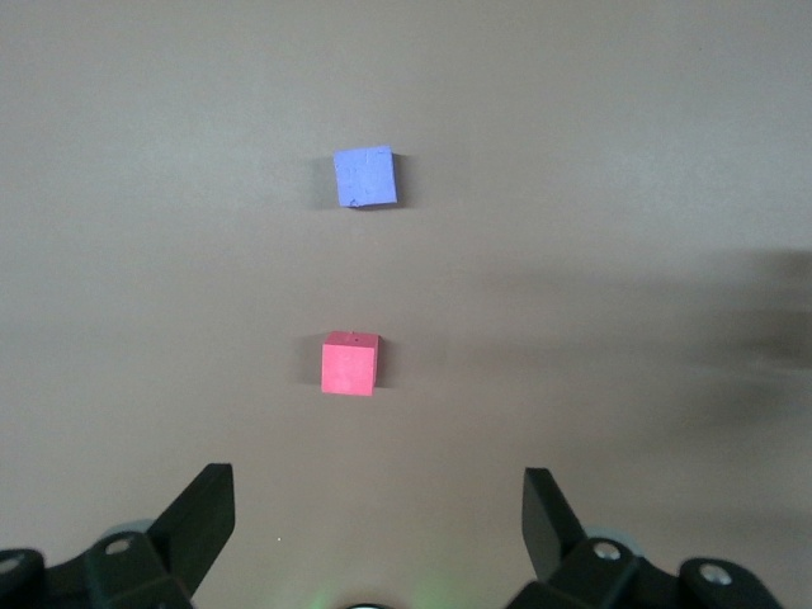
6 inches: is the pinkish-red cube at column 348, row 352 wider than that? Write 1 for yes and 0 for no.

0

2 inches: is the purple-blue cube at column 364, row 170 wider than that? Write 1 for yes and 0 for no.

1

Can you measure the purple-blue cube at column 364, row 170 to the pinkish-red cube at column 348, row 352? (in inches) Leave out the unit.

8.0

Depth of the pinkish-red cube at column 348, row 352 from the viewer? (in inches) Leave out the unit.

22.3

